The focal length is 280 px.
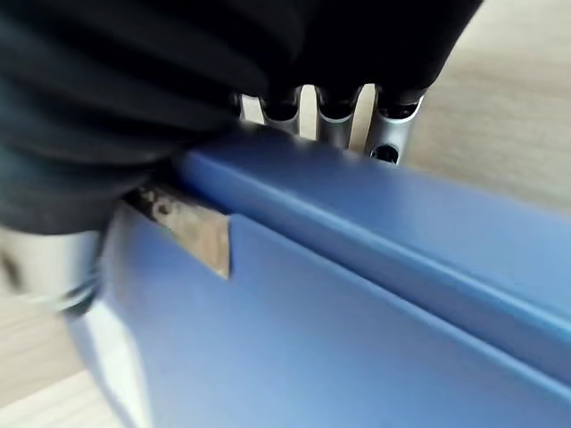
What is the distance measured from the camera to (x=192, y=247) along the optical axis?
0.076 m

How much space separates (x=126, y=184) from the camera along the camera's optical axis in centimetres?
7.2

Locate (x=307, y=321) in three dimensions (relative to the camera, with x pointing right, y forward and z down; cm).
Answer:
(0.8, 6.4, 2.2)

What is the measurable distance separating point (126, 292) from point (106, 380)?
0.078 meters

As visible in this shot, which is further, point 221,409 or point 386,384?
point 221,409

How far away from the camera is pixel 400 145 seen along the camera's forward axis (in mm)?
97

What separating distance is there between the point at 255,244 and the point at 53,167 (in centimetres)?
4.8

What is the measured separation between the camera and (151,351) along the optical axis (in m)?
0.111

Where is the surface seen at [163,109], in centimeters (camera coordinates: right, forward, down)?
(-2.3, 5.9, -2.5)

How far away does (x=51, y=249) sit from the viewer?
74 mm

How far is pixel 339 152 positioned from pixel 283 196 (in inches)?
0.97

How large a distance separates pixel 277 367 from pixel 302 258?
0.112 ft

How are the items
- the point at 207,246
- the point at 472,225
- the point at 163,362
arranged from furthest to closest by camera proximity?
the point at 163,362, the point at 207,246, the point at 472,225

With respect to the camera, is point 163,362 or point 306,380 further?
point 163,362

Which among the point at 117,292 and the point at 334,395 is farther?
the point at 117,292

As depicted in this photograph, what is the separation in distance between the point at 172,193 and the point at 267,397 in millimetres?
63

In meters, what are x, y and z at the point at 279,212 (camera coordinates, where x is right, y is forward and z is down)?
(0.002, 0.061, -0.003)

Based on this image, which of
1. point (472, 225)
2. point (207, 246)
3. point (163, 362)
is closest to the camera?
point (472, 225)

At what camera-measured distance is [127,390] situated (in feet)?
0.452

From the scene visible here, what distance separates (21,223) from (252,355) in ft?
0.222

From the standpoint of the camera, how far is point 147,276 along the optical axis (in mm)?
94

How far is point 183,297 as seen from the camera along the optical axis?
0.087 metres

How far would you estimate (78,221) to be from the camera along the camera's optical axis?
0.071m
